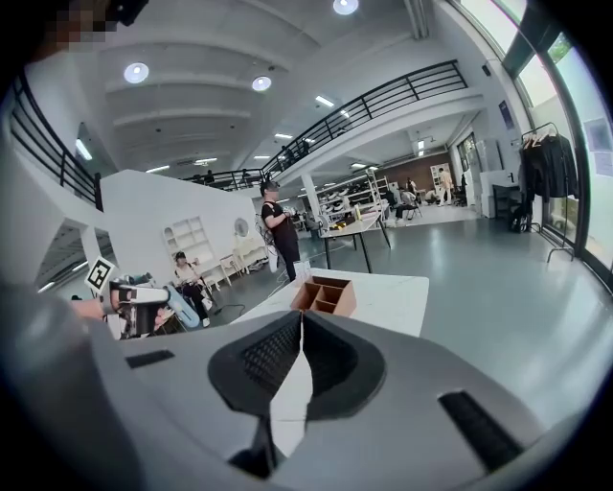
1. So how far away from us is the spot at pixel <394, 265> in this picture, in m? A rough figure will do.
About 2.1 m
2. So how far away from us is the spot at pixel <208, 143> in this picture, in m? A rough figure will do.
About 5.1 m
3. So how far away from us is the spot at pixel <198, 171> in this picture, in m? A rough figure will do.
About 6.1 m
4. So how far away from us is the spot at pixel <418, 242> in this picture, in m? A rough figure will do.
About 2.4 m
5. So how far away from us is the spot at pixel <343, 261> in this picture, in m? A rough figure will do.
About 2.7 m
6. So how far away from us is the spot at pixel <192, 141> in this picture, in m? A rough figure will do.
About 4.5 m
